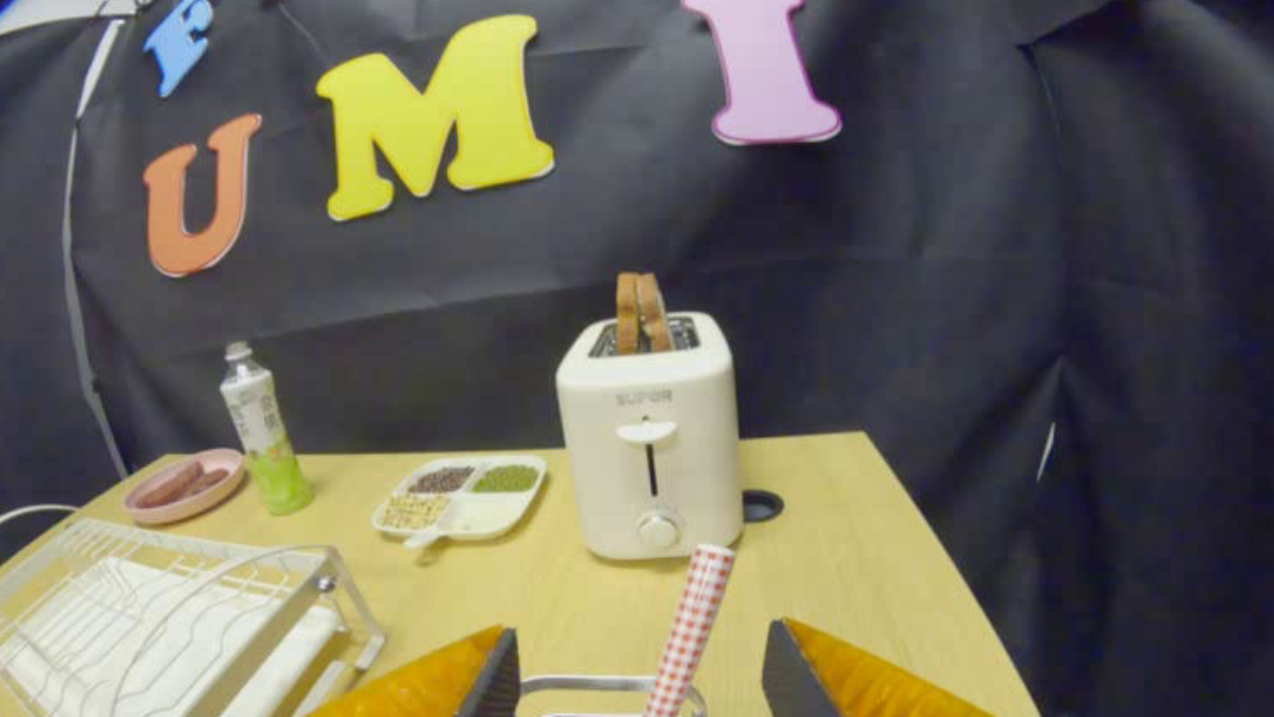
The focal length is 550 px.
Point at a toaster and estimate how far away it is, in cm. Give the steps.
Position in the image: (648, 402)
Edge pixels: (566, 446), (738, 427)
Size in pixels = √((738 - 566)² + (446 - 427)²) = 173 px
True size ≈ 11.4 cm
Depth = focal length × true size / size in pixels = 550 × 11.4 / 173 = 36.2 cm
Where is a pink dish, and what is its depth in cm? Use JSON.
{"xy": [217, 461], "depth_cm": 66.0}
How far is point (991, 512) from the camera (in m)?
0.735
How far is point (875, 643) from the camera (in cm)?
27.6
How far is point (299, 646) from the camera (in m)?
0.292
